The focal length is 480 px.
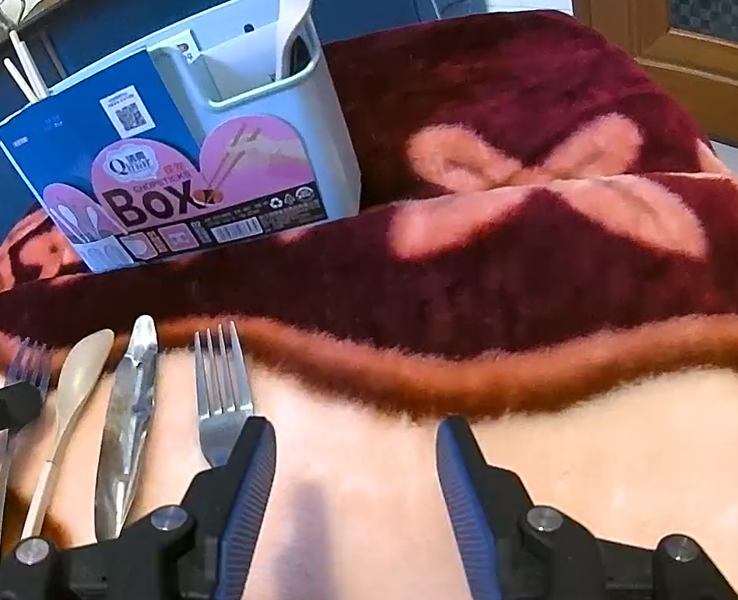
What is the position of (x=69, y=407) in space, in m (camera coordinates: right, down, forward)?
(-0.137, 0.049, 0.185)

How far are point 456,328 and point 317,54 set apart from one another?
14.0 centimetres

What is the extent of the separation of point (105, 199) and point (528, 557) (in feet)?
0.798

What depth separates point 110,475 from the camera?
154 mm

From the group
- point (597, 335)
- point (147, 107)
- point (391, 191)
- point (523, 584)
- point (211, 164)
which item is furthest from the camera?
point (391, 191)

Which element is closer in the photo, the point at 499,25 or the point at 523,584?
the point at 523,584

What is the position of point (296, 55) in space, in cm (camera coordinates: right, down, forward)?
(-3.2, -11.1, 19.6)

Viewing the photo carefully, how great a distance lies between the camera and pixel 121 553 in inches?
2.50

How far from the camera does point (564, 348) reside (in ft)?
0.495

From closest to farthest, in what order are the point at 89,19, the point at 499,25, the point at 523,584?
1. the point at 523,584
2. the point at 499,25
3. the point at 89,19

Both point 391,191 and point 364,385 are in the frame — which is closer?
point 364,385

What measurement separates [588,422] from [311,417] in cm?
9.1

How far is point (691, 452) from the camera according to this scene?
11.3cm

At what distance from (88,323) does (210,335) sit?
0.094 metres

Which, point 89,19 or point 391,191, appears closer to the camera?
point 391,191

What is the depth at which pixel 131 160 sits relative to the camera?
201mm

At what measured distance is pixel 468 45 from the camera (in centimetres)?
36.6

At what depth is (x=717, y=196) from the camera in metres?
0.176

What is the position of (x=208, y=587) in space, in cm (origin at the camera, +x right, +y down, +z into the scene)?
(-2.5, 4.5, 6.2)

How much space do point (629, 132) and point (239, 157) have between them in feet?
0.705

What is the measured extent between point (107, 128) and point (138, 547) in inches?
7.58

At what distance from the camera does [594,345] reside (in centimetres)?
14.8

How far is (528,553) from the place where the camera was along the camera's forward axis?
7.0 centimetres
